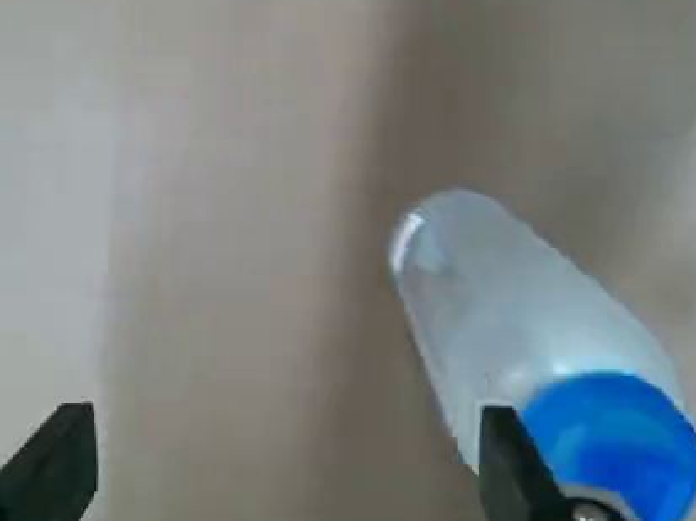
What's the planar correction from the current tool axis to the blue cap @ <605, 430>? 9.1 centimeters to the right, 2.2 centimeters down.
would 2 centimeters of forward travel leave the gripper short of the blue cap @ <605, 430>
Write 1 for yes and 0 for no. 1
